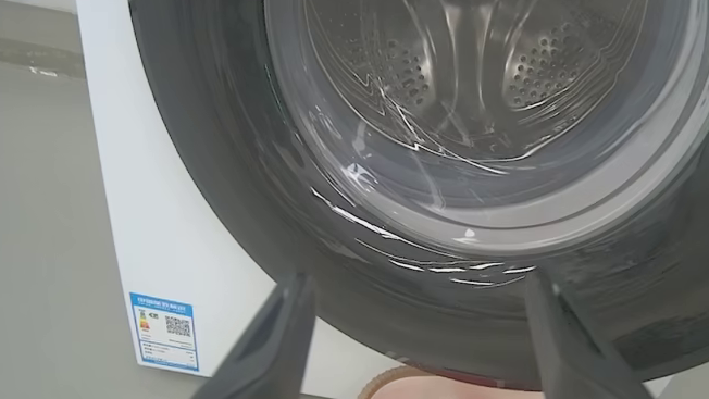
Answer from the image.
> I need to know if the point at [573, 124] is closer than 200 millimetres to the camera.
no
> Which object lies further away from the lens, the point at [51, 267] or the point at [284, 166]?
Comparing the point at [284, 166] and the point at [51, 267], the more distant object is the point at [51, 267].
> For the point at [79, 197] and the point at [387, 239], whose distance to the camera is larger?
Comparing the point at [79, 197] with the point at [387, 239], the object at greater depth is the point at [79, 197].
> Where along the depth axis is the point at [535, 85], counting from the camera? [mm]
Looking through the camera, the point at [535, 85] is about 432 millimetres away.
